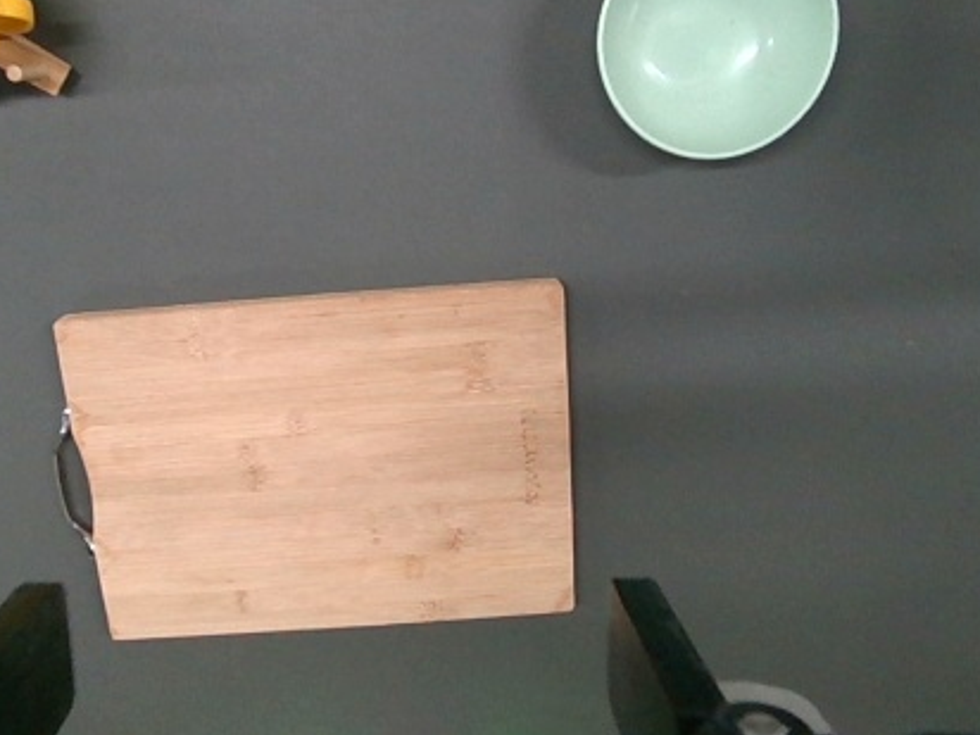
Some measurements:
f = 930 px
<question>Let's figure out how wide the wooden cutting board near (353, 457) is.</question>
<answer>12.7 inches</answer>
<question>the depth at the wooden cutting board near (353, 457)?</question>
<answer>24.2 inches</answer>
